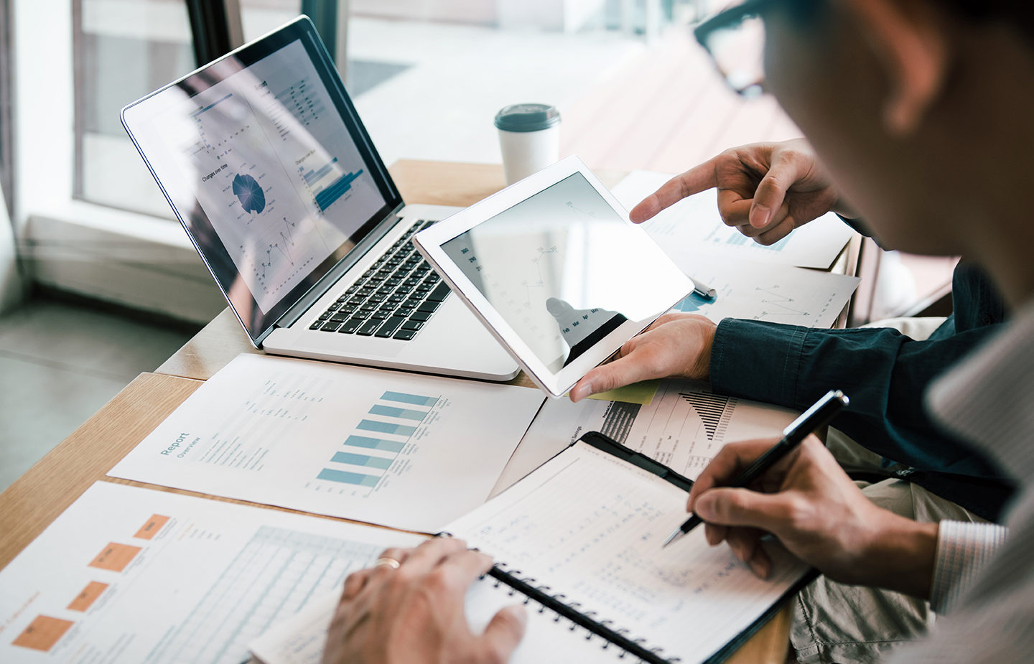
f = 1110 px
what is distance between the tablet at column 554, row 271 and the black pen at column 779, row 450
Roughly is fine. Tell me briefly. 23 centimetres or so.
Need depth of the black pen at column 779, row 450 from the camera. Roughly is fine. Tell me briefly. That's 64 centimetres.
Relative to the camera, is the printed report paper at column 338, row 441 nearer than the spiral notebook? no
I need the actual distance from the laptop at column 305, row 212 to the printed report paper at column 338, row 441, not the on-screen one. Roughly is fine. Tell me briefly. My estimate is 25 centimetres.
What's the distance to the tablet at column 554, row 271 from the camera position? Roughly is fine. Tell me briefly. Close to 80 centimetres.
